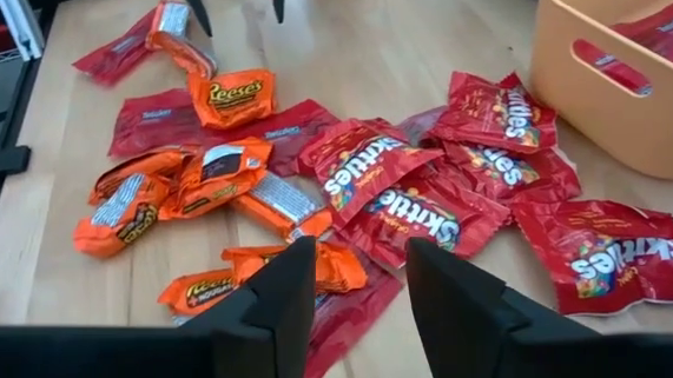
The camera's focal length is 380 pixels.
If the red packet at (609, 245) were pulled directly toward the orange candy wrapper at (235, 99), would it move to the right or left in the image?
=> left
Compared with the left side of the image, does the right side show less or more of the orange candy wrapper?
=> less
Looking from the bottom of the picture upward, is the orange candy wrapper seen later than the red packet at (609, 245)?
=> yes
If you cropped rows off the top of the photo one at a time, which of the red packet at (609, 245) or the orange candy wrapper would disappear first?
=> the orange candy wrapper
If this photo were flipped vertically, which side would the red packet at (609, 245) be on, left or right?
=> right
